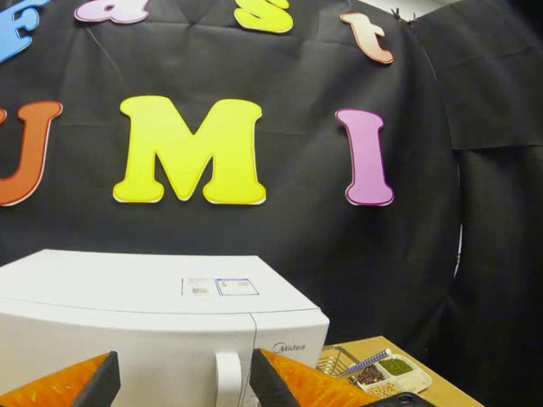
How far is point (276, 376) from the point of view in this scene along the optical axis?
110 mm

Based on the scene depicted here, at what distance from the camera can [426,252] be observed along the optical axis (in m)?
0.751

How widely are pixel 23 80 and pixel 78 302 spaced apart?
678mm

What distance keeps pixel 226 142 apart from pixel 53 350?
542 mm

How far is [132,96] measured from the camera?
1.821ft

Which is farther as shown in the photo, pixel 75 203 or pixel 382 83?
pixel 382 83

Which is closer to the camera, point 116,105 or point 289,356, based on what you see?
point 289,356

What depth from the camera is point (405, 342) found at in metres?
0.744

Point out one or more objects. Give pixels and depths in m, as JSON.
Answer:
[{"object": "microwave oven", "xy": [133, 350], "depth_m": 0.180}]

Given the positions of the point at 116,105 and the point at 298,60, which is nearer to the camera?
the point at 116,105

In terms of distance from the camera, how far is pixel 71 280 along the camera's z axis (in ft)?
0.842

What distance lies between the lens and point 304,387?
0.324 ft

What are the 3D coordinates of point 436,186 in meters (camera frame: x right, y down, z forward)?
(0.512, -0.069, 0.776)

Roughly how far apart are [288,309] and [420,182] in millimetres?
681

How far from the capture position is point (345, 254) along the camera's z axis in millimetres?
666

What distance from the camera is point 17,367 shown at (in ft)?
0.466

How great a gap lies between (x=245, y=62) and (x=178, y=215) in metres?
0.465

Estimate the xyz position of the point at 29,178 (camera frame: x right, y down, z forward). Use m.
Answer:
(-0.506, -0.077, 0.452)
